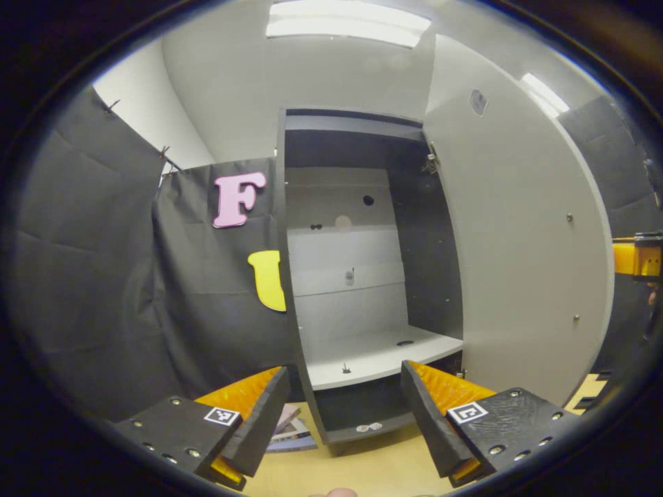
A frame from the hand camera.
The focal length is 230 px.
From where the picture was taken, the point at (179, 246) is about 94 cm away.
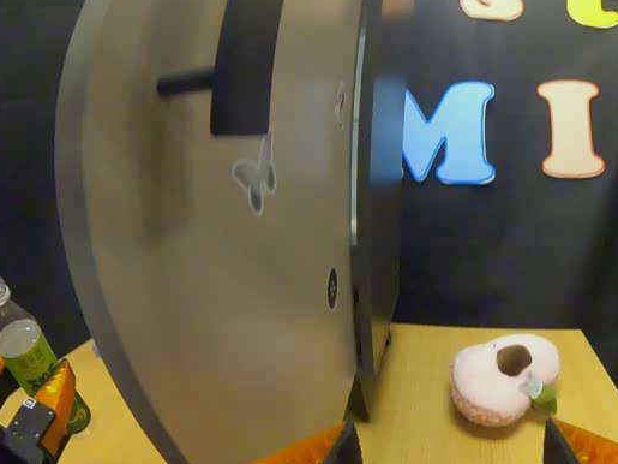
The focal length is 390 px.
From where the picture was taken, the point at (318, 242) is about 32 cm away.
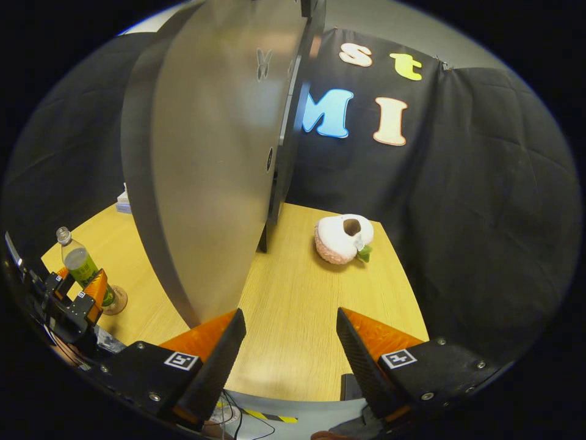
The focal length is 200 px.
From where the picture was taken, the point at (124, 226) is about 45 cm away.
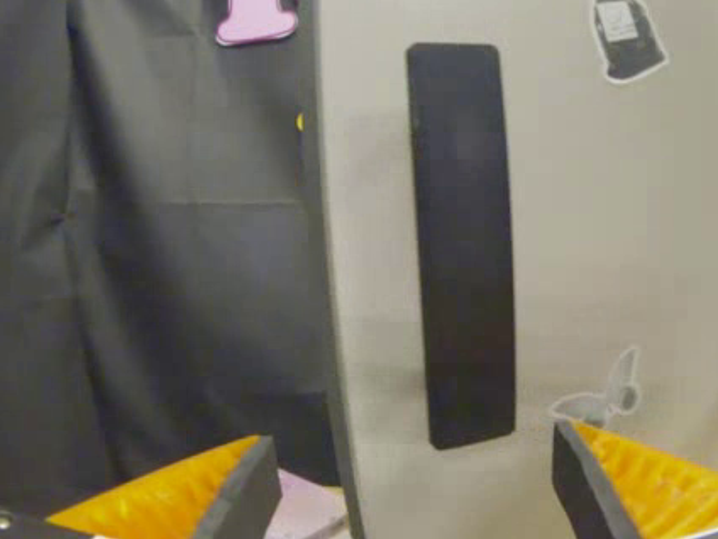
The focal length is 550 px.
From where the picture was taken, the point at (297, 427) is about 105 cm away.
